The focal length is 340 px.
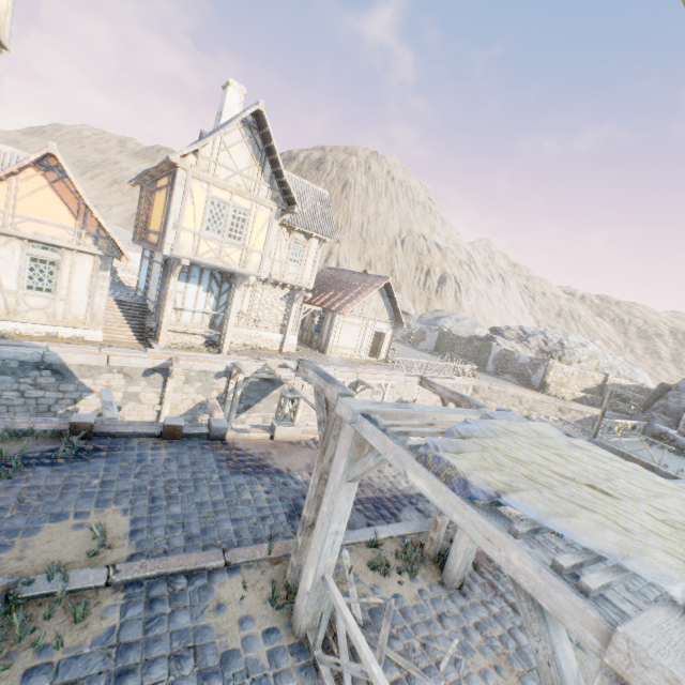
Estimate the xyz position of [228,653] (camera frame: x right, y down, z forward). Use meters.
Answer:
(-1.28, 3.50, 3.85)

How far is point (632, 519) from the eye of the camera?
254 cm

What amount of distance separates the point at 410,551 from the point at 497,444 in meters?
3.56

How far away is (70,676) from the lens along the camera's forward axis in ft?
10.8

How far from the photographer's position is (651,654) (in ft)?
4.88

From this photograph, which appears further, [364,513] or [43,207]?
[43,207]

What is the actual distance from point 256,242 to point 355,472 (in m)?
12.6

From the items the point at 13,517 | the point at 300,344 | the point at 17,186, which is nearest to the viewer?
the point at 13,517

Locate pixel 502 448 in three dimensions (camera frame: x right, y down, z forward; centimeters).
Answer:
(158, 105, 338)

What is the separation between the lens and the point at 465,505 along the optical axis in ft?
8.13

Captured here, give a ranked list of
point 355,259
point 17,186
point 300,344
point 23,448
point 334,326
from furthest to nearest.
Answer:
point 355,259, point 300,344, point 334,326, point 17,186, point 23,448

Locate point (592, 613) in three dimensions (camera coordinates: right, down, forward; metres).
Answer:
(1.28, 1.39, 1.75)

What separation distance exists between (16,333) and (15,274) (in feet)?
6.64

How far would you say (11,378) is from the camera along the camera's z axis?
10.8 metres

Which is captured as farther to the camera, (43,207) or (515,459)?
(43,207)

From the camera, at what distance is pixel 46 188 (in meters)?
11.4

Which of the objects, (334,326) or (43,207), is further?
(334,326)

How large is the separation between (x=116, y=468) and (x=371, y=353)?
2217 centimetres

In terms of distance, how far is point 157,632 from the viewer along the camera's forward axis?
3.88m

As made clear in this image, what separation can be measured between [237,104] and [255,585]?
19.1 metres

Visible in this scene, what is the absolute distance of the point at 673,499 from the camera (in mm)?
3225

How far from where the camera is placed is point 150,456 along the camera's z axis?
7043 millimetres

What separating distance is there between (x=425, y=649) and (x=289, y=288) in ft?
57.8
